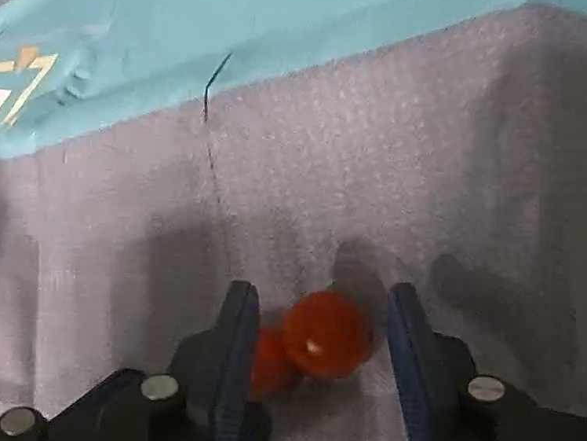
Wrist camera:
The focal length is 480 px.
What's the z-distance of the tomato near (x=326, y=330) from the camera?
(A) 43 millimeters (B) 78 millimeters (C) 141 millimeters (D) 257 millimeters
(C) 141 millimeters
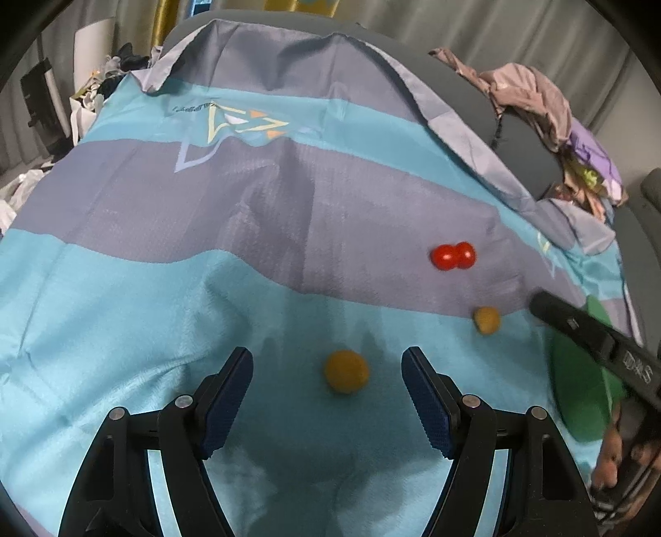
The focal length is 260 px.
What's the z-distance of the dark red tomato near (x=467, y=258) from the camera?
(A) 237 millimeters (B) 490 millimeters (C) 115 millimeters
(A) 237 millimeters
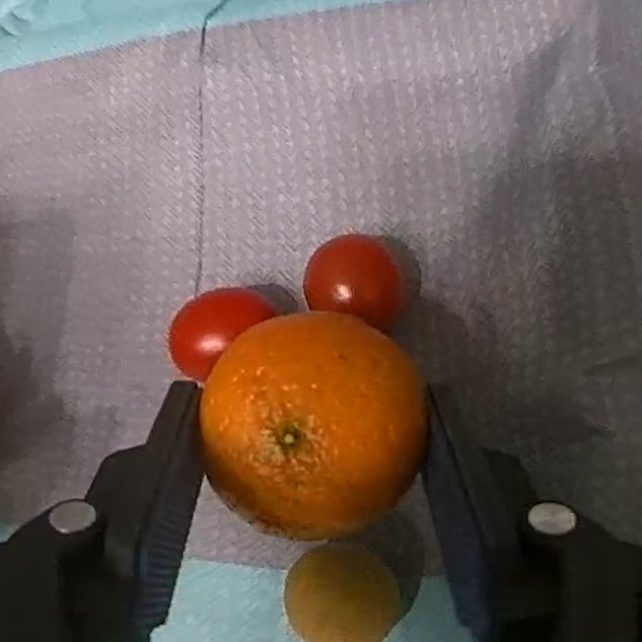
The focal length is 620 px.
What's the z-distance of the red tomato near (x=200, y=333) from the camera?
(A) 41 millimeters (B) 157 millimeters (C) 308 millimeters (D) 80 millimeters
(B) 157 millimeters
